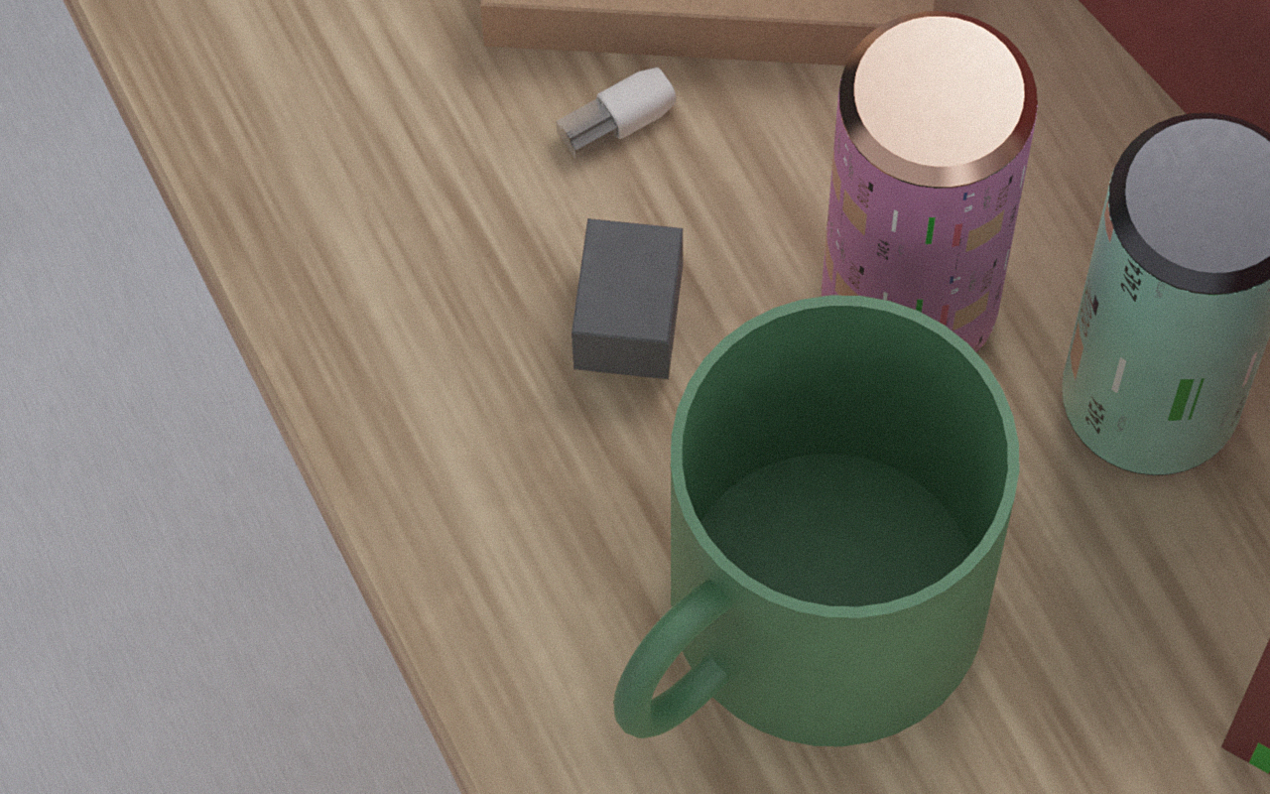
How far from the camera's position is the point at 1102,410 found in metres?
1.04

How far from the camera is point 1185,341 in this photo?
0.98 m

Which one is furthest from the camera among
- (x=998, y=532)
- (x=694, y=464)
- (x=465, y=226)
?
(x=465, y=226)

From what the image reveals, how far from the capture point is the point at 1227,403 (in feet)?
3.37

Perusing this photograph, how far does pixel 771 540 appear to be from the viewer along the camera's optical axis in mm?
1057

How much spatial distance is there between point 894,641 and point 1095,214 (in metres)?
0.20

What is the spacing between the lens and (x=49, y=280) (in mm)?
2135

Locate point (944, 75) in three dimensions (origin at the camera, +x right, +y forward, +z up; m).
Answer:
(0.082, 0.970, 0.085)

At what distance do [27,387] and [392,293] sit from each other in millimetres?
1051

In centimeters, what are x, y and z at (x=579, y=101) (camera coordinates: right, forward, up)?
(-1.7, 111.9, 9.1)

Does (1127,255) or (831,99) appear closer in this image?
(1127,255)

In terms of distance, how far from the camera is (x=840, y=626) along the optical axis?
3.098 feet

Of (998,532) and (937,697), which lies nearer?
(998,532)

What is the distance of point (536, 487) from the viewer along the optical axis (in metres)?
1.07

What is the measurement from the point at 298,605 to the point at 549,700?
3.359 feet

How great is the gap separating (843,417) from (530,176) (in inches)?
5.31

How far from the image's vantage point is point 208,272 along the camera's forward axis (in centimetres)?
110.0
